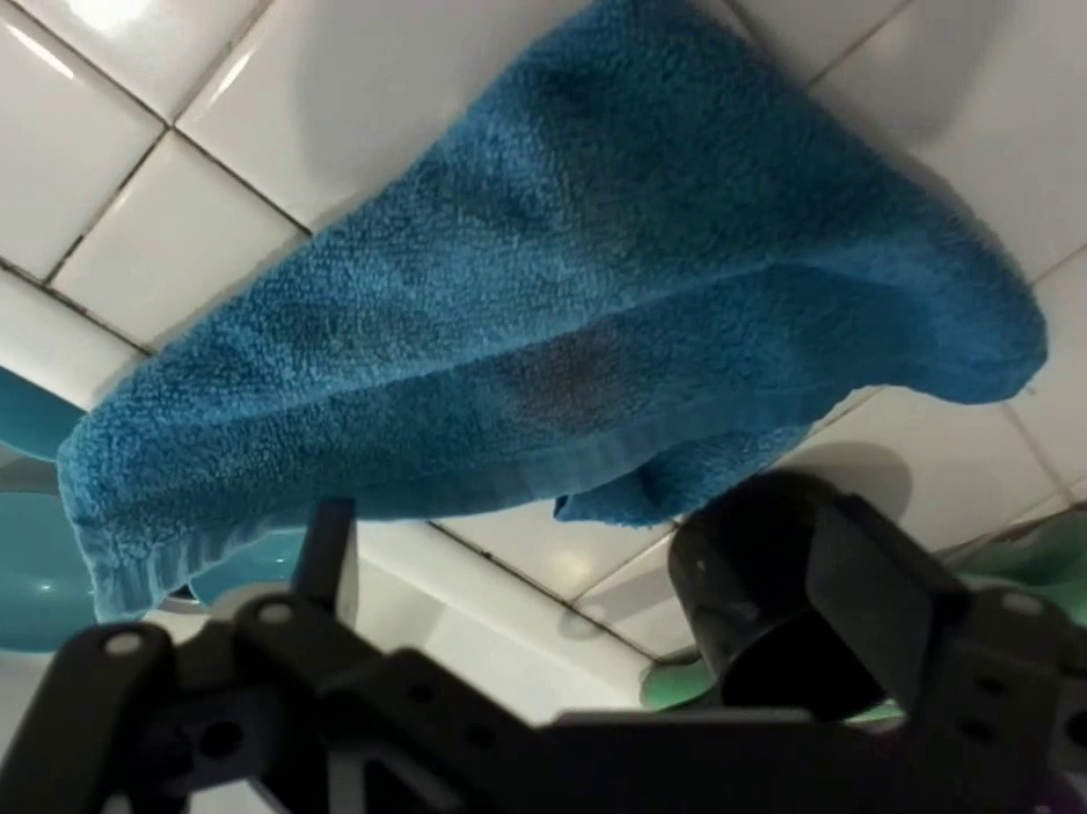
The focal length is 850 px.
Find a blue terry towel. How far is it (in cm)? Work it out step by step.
Location: (649, 264)
Endpoints: (59, 464), (888, 168)
Span in pixels = sqrt((888 - 59)^2 + (464 - 168)^2) = 880 px
Real span: about 23.3 cm
Depth = focal length * real span / span in pixels = 850 * 23.3 / 880 = 22.5 cm
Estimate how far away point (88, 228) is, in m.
0.214
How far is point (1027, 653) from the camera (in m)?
0.102
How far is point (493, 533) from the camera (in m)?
0.307
